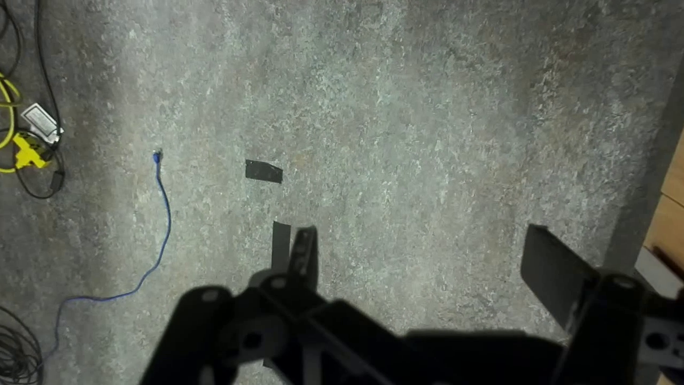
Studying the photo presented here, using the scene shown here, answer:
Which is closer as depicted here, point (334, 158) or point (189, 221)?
point (334, 158)

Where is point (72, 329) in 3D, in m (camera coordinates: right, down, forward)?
(-0.959, 0.481, 1.391)

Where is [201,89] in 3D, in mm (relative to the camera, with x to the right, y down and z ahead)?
(-353, -258, 975)

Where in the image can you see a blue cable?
(168,214)

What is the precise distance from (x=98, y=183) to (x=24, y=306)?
662 millimetres

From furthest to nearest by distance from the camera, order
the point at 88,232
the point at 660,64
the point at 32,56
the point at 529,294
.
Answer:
the point at 88,232
the point at 32,56
the point at 529,294
the point at 660,64

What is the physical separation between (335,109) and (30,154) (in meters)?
0.927

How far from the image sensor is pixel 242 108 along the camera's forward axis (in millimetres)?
970

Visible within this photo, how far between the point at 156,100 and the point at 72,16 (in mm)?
279

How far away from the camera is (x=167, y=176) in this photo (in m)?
1.085

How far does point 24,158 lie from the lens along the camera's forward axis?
1157 mm

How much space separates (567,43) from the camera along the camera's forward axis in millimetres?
772

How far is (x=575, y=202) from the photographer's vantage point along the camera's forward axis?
86.9 cm

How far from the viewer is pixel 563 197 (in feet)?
2.856

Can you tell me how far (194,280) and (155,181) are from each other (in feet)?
1.057

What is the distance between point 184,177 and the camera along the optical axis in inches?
42.33

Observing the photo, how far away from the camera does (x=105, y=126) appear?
1.069m

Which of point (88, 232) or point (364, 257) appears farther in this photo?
point (88, 232)
